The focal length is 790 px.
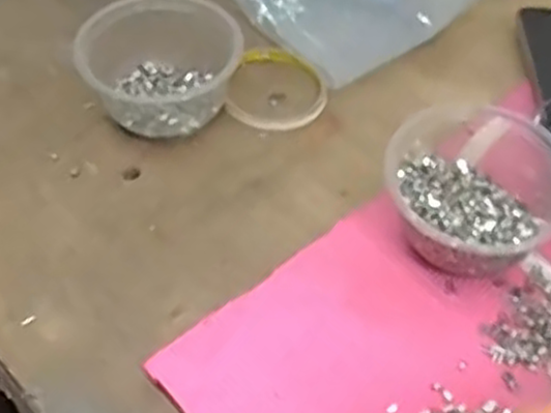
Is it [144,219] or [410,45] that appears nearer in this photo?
[144,219]

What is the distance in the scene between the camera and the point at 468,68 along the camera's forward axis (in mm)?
640

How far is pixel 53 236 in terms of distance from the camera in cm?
52.2

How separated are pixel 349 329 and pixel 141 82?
10.13 inches

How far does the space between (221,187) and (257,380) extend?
0.498 ft

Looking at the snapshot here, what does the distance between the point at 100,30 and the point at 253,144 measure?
13.7cm

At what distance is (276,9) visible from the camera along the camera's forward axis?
633 millimetres

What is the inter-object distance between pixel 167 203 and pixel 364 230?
13.7 cm

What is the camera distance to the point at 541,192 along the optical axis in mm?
497

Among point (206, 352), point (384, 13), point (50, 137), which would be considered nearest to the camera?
point (206, 352)

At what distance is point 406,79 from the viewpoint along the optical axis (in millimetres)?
618

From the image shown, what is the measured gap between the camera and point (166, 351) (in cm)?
45.9

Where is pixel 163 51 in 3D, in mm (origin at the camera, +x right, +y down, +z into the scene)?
(-86, -120, 608)

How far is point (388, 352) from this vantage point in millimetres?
464

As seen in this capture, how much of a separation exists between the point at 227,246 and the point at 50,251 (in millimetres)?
112

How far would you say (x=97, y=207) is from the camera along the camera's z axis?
1.772 ft

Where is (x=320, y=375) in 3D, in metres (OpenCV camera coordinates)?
(0.026, 0.097, 0.455)

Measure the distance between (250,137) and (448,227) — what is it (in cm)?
17.9

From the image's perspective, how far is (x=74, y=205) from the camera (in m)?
0.540

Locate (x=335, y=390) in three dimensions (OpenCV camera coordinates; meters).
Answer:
(0.034, 0.104, 0.450)

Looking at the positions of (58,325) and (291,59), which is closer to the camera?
(58,325)

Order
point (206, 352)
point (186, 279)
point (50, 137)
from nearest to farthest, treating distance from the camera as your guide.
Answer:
point (206, 352) → point (186, 279) → point (50, 137)

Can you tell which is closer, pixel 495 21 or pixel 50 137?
pixel 50 137
